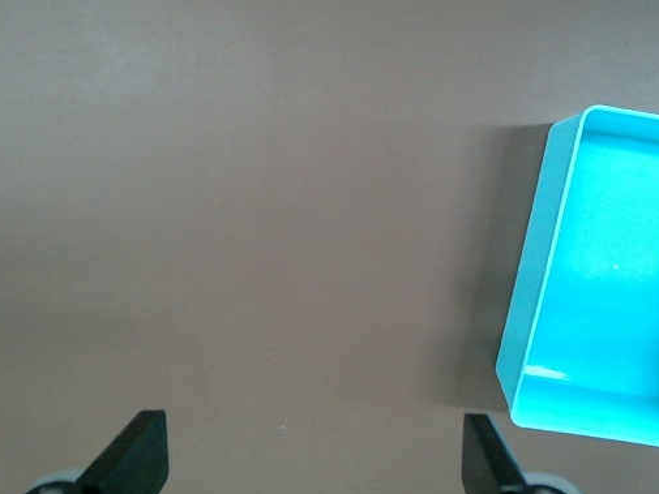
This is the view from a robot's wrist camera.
<question>Estimate depth: the point at (457, 360). Roughly is fine.</question>
<answer>Approximately 60 cm.</answer>
<question>Which would the camera see as farther away: the point at (563, 391) or the point at (547, 193)?</question>
<answer>It would be the point at (563, 391).</answer>
<question>distance the point at (274, 104) and the point at (76, 342)
Roughly is fine.</question>
<answer>It's about 37 cm.</answer>
<question>the depth at the point at (423, 93)? Roughly is fine.</question>
<answer>54 cm or so.</answer>
<question>Please tell me the depth of the point at (76, 342) as seen from the camera. Roughly is fine.</question>
<answer>Maybe 62 cm.</answer>
<question>Tell me how far into the scene the point at (274, 104) sits, measured from the camera. Roughly is fine.</question>
<answer>About 55 cm.</answer>
<question>I'd like the distance from the camera to the point at (217, 194). Roughly is fine.</question>
<answer>Looks like 57 cm.</answer>
